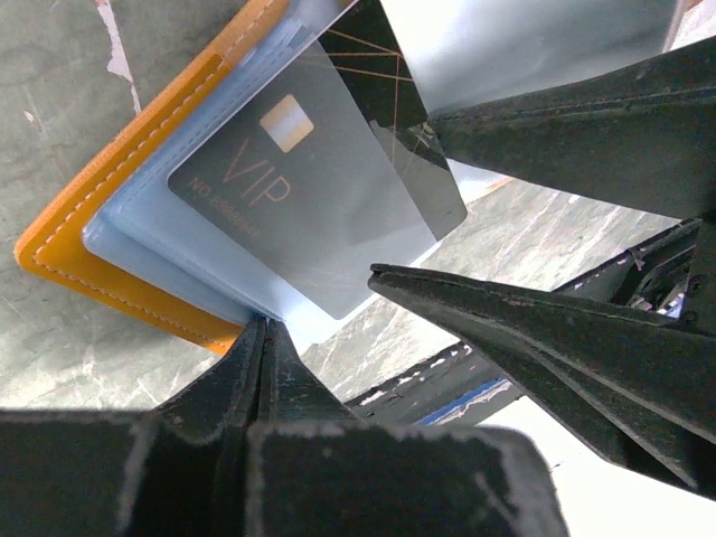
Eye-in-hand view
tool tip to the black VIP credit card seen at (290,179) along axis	0.6 cm
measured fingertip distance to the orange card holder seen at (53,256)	6.9 cm
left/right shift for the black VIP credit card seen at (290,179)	right: 0.7 cm
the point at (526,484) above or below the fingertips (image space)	below
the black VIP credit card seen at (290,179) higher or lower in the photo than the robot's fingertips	higher
